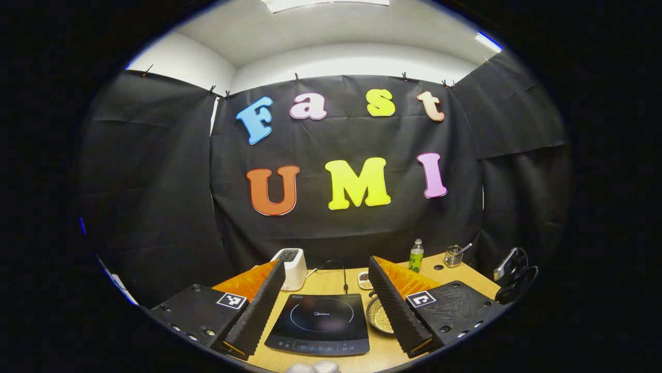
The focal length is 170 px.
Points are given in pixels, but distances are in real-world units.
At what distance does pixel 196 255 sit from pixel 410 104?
5.273 ft

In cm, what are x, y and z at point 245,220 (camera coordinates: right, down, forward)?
(-47.1, 19.6, 82.7)

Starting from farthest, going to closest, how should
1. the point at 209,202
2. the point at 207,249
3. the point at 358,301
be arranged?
1. the point at 209,202
2. the point at 207,249
3. the point at 358,301

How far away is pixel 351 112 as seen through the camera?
2.733 feet

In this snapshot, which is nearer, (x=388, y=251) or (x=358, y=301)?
(x=358, y=301)

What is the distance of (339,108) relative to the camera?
83.2cm

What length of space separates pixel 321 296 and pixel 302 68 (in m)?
1.49

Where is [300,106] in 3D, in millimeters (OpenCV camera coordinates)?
(-168, -536, 832)

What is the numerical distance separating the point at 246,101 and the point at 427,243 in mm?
1515

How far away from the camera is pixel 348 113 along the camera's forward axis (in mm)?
832

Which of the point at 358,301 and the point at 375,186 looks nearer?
the point at 358,301

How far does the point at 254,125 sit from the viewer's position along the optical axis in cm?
83.0

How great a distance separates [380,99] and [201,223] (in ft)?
4.33

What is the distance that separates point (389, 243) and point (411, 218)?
0.651 ft

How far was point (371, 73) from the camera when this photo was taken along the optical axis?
2.807 ft

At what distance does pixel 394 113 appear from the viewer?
83.7cm

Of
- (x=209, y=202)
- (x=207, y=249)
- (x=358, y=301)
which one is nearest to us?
(x=358, y=301)

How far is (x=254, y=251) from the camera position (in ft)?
2.71

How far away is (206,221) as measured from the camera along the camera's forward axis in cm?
72.8

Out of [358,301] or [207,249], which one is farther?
[207,249]

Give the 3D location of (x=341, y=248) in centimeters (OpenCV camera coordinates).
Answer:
(6.1, 35.4, 82.5)

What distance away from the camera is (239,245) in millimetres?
823

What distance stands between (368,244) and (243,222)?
2.301 ft
